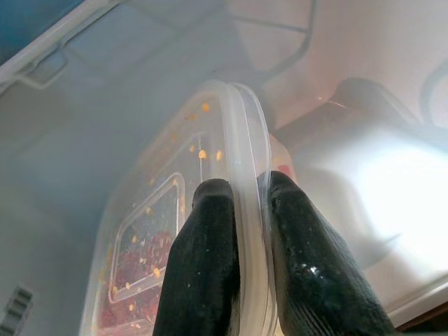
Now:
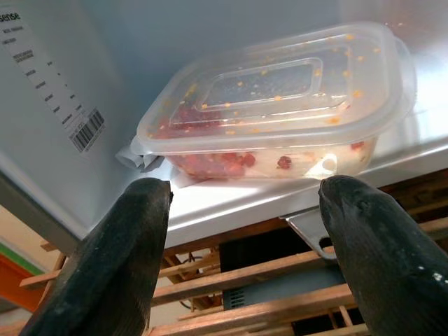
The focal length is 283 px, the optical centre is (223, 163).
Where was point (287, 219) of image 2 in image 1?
out of view
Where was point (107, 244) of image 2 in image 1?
on the gripper
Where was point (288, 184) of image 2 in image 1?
out of view
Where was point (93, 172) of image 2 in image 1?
out of view
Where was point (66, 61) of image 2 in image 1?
out of view
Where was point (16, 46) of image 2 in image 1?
out of view
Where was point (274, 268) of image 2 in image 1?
out of view
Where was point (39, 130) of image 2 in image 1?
out of view
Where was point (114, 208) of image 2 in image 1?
on the gripper
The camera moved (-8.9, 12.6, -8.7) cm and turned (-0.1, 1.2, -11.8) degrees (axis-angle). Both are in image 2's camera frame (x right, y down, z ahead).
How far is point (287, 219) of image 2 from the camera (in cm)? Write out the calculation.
Match in image 1: out of view, so can't triangulate
Depth ≈ 20.3 cm
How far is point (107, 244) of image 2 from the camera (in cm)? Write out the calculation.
Match in image 1: it moves with the camera, so can't triangulate
Depth ≈ 6.1 cm
